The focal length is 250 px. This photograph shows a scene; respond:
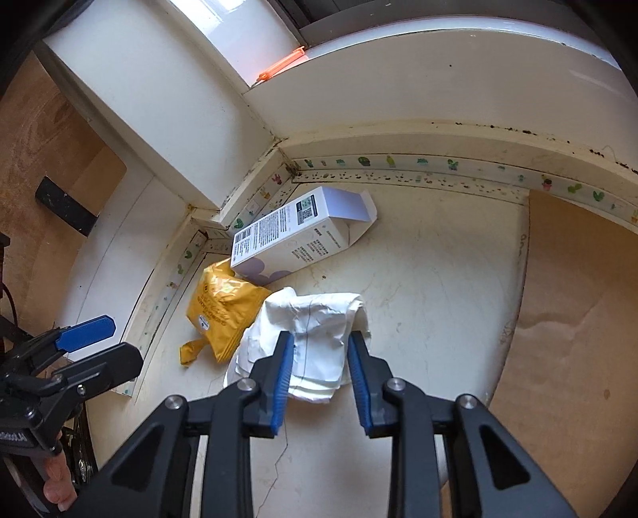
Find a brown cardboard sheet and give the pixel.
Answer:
[578, 319]

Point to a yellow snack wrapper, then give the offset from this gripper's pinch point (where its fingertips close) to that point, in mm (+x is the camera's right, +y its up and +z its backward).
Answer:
[223, 307], offset (-71, 12, -37)

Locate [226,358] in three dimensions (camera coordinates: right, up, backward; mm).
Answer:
(-70, -63, -167)

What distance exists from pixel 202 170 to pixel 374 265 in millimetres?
174

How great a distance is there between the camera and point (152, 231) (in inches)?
9.47

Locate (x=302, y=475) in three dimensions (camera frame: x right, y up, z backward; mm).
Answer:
(-10, -120, -108)

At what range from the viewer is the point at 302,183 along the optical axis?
0.243m

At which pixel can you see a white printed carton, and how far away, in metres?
(295,235), 0.157 metres

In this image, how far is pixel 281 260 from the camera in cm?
17.5

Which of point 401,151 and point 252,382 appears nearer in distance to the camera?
point 252,382

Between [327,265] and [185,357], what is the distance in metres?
0.156

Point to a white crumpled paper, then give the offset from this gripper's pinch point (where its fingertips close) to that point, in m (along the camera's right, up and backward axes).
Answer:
(315, 319), offset (-0.003, 0.015, 0.015)

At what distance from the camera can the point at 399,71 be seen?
0.113m

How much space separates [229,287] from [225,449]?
5.20 inches

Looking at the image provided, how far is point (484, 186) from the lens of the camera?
13.8 centimetres

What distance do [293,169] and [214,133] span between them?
0.097m

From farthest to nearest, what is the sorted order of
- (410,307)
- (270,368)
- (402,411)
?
(410,307) → (270,368) → (402,411)

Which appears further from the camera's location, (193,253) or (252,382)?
(193,253)

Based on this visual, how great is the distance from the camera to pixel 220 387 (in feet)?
0.553

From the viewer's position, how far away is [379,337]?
132 mm

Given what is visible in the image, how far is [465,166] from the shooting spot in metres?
0.142
